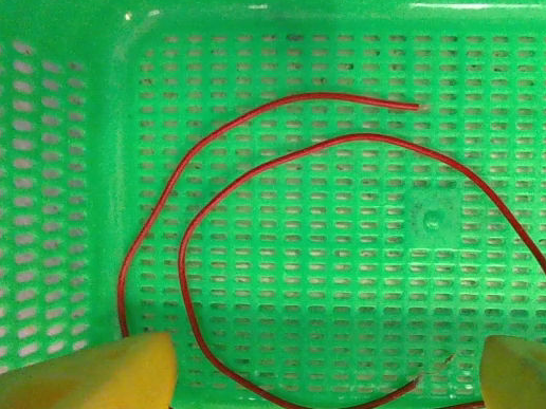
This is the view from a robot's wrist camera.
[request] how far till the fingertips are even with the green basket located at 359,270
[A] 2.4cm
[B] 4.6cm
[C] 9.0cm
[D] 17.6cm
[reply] C
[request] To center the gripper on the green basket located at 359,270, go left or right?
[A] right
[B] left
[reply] A
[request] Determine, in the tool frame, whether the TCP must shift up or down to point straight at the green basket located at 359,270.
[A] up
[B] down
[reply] B
